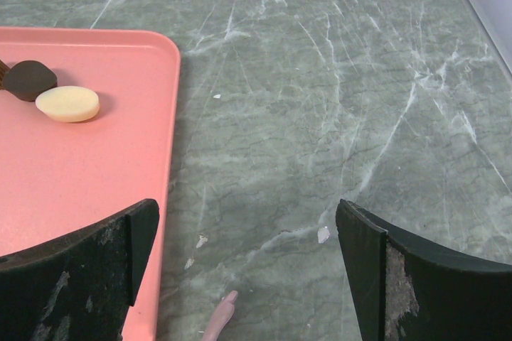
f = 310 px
How much does the wrist need to advance for the fingertips to be even with the pink tray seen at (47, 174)? [mm] Number only. Answer: 46
The pink tray is on the left or the right of the end effector? Answer: left
